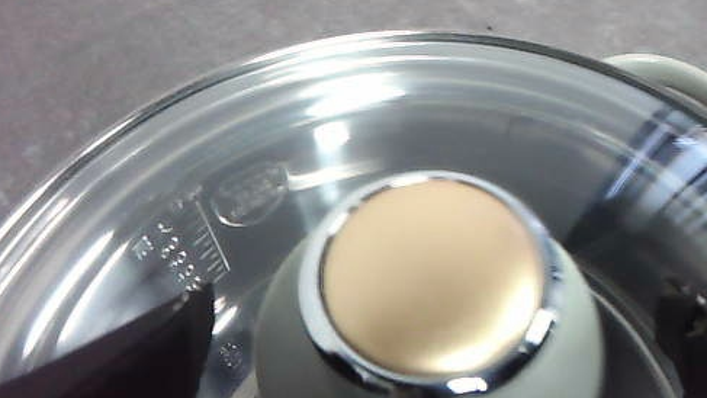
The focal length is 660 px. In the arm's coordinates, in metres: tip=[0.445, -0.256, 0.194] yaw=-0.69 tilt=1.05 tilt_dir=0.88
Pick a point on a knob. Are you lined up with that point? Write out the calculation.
Knob: pixel (431, 285)
Going straight down, the gripper lands at: (438, 302)
Offset right in the picture ≈ -0.001 m
Offset up in the picture ≈ -0.005 m, after correcting for the viewing angle (in raw pixels, the point is above the landing spot)
Picture right, in the arm's axes = (cos(yaw), sin(yaw)) = (cos(-0.69), sin(-0.69)) = (0.771, -0.637)
Picture up, in the arm's axes = (-sin(yaw), cos(yaw)) = (0.637, 0.771)
Move = offset right · picture right + offset up · picture up = -0.001 · (0.771, -0.637) + (-0.005) · (0.637, 0.771) = (-0.004, -0.003) m
New position = tip + move = (0.445, -0.256) + (-0.004, -0.003) = (0.441, -0.259) m
Length of the move = √((-0.004)² + (-0.003)²) = 0.005 m
Lined up (within 0.02 m)? 0.005 < 0.02, so yes
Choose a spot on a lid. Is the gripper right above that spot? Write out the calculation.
Lid: pixel (399, 118)
Going straight down, the gripper lands at: (438, 302)
Offset right in the picture ≈ -0.014 m
Offset up in the picture ≈ 0.099 m
Picture right, in the arm's axes = (cos(yaw), sin(yaw)) = (cos(-0.69), sin(-0.69)) = (0.771, -0.637)
Picture up, in the arm's axes = (-sin(yaw), cos(yaw)) = (0.637, 0.771)
Move = offset right · picture right + offset up · picture up = -0.014 · (0.771, -0.637) + 0.099 · (0.637, 0.771) = (0.052, 0.085) m
New position = tip + move = (0.445, -0.256) + (0.052, 0.085) = (0.497, -0.171) m
Length of the move = √(0.052² + 0.085²) = 0.100 m
Lined up (within 0.02 m)? 0.100 ≥ 0.02, so no
